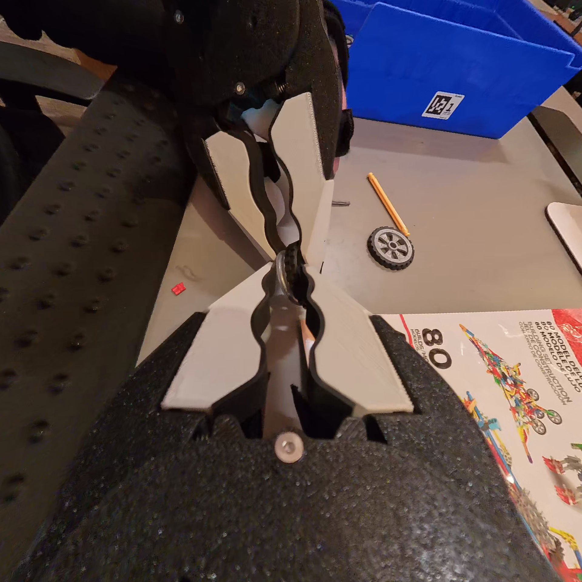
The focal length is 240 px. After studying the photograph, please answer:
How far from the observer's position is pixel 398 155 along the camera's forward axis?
1.010 feet

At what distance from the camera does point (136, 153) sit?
202 millimetres

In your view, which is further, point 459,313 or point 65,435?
point 459,313

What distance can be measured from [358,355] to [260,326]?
42 millimetres

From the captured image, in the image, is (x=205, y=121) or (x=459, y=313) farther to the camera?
(x=459, y=313)

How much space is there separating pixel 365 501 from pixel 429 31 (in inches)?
14.83

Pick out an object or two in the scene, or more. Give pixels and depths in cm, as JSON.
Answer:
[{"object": "square marker sticker", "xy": [443, 105], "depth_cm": 31.7}, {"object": "table", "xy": [456, 267], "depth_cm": 24.4}, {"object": "mat", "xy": [78, 252], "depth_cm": 15.9}, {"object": "wheel", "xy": [291, 277], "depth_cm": 14.2}, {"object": "sheet", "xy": [503, 393], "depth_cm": 19.0}, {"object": "blue bin", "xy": [441, 69], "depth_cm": 27.5}]

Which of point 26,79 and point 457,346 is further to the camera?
point 26,79

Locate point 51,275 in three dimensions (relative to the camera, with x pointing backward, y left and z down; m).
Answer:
(-0.150, 0.147, -0.010)

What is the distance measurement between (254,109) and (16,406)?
0.666 ft

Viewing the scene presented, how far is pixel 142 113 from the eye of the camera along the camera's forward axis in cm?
22.3

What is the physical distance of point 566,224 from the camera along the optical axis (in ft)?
1.00

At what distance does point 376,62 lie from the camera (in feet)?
0.87

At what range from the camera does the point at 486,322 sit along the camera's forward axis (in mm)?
217

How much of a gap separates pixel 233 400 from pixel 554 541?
235mm

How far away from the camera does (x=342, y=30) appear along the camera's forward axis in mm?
131

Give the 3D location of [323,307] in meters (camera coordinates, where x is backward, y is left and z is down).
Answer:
(-0.099, -0.013, 0.007)

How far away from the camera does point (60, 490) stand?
11.1cm
